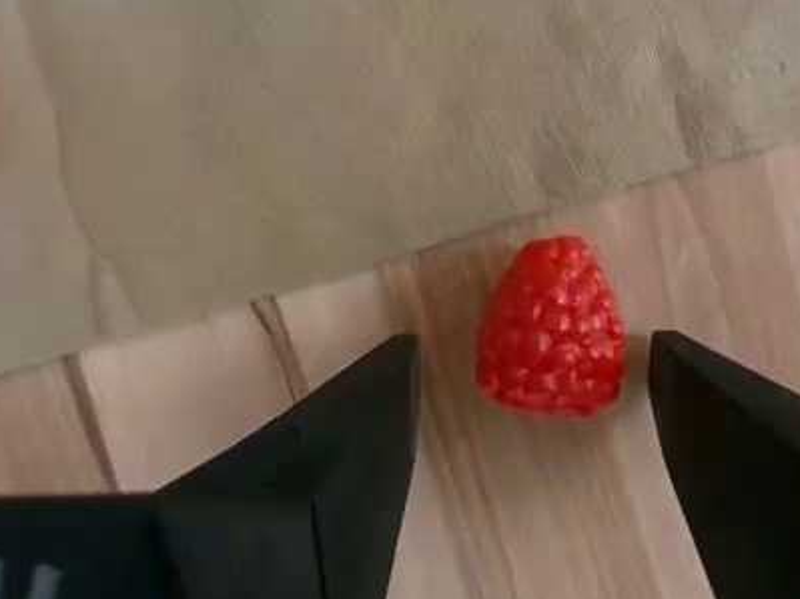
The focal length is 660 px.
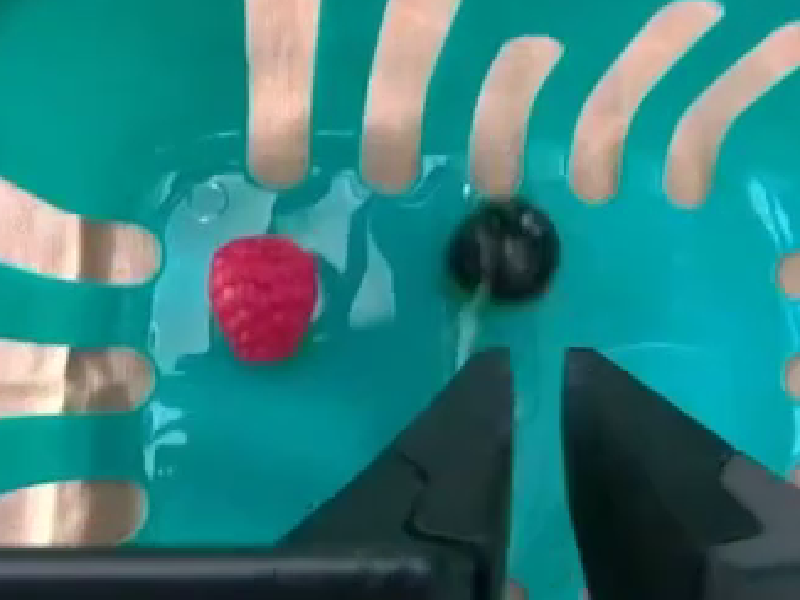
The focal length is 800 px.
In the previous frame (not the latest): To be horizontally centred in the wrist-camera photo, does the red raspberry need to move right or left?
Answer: left
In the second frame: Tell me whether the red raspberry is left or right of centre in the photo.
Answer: left
